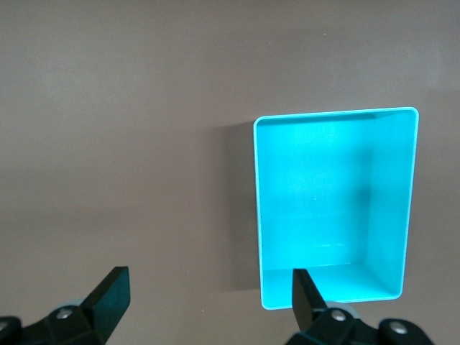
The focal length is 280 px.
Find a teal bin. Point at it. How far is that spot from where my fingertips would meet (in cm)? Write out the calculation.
Where the fingertips would meet: at (213, 274), depth ≈ 16.4 cm
Teal bin: at (334, 172), depth ≈ 51.8 cm
Forward = object depth − fingertip depth = 51.8 − 16.4 = 35.4 cm
Right of the fingertips ≈ 20.3 cm
Down from the fingertips ≈ -6.3 cm
Straight-line distance = √(forward² + right² + down²) = √(35.4² + 20.3² + (-6.3)²) = 41.3 cm
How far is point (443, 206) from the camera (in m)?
0.54
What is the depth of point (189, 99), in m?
0.48
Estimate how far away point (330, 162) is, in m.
0.51
